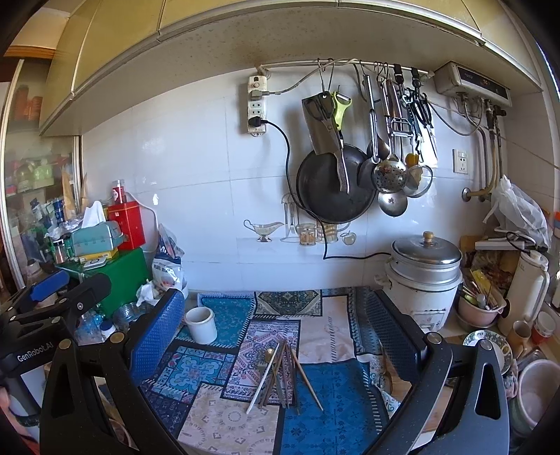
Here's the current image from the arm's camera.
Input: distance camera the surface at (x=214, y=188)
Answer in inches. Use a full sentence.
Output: The camera sees the surface at (x=214, y=188) at a depth of 27.6 in.
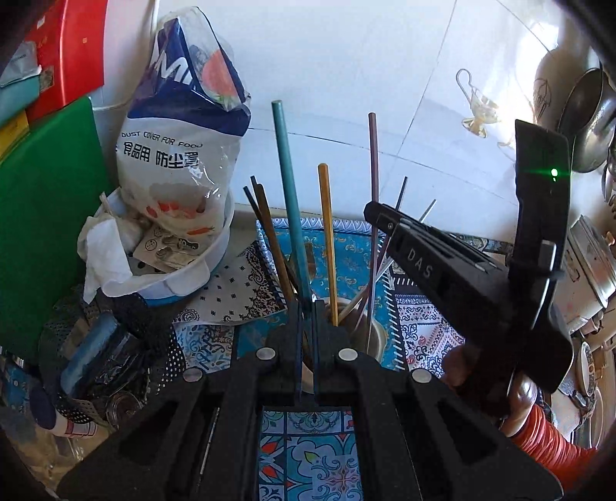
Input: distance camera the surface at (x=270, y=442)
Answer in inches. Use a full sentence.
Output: The camera sees the surface at (x=270, y=442) at a depth of 7.6 in.
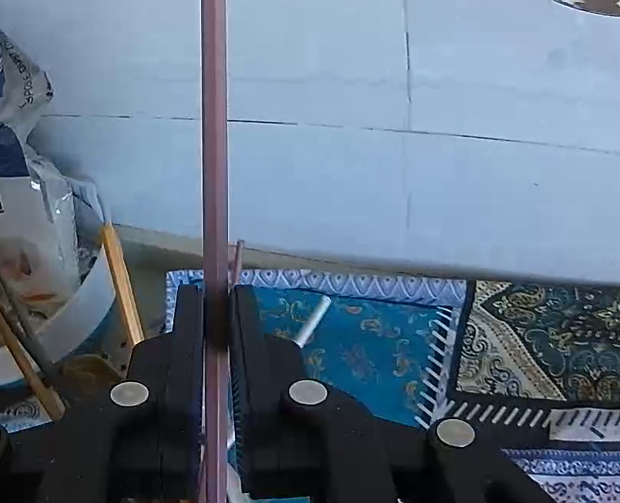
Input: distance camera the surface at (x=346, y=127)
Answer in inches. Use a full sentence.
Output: The camera sees the surface at (x=346, y=127) at a depth of 10.5 in.
